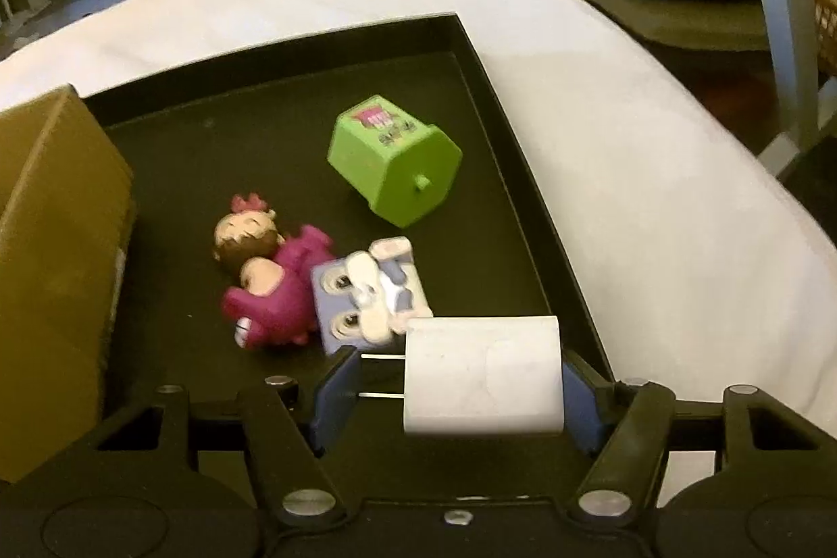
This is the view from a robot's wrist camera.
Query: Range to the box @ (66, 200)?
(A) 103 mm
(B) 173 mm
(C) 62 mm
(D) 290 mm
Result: B
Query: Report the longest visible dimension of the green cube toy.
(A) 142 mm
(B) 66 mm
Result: B
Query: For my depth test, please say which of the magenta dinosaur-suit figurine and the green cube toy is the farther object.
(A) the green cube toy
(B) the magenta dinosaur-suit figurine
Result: A
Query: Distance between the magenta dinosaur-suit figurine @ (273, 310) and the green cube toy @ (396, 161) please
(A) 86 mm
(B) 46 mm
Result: A
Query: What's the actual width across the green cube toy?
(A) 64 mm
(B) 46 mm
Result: B
